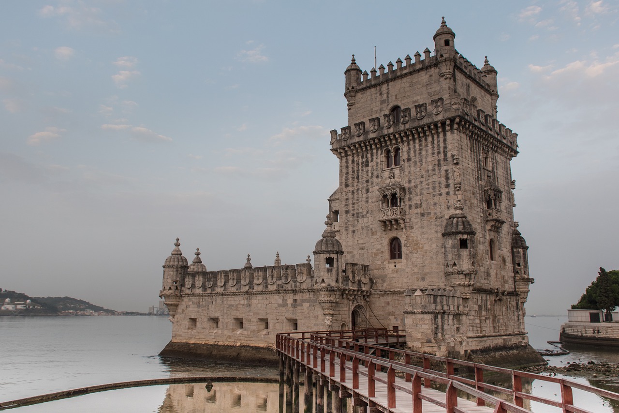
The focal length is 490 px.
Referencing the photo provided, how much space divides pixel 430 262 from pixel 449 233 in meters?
2.23

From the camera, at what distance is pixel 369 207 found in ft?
102

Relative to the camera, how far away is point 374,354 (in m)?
23.2

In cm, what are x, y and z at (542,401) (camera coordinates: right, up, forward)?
(394, -329, 823)

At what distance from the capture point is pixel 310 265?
29.8 metres

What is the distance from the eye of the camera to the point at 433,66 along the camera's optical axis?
30.0 m

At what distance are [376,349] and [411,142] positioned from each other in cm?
1544

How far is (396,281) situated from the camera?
28.8 metres

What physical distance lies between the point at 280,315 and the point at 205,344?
7.14 m

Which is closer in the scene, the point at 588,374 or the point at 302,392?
the point at 302,392

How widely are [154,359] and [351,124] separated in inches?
966

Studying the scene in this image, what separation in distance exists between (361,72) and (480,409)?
27791 millimetres

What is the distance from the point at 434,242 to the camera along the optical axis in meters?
27.6

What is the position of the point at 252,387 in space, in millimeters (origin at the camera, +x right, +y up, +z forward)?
(-2821, -8979, 24188)

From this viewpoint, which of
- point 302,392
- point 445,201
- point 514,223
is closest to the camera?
point 302,392

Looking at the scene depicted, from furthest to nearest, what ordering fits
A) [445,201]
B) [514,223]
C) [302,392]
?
[514,223] > [445,201] > [302,392]

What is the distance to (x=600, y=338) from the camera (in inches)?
2030

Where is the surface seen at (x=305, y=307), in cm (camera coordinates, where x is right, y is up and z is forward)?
(-22, -604, 2912)

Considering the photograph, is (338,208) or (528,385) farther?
(338,208)

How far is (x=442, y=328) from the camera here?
78.7ft

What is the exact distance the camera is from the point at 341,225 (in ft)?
106

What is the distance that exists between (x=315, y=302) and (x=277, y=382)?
5407mm
